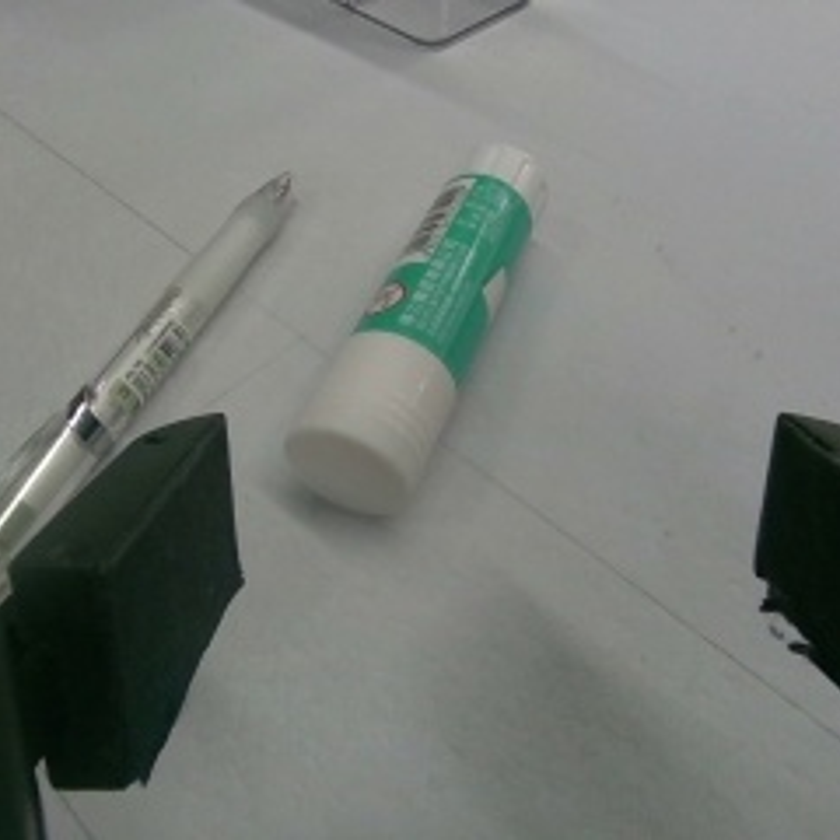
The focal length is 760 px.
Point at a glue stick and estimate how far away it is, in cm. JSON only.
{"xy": [362, 442], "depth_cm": 13.4}
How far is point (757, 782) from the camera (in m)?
0.125
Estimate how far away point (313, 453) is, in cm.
13.9
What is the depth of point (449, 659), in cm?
13.5
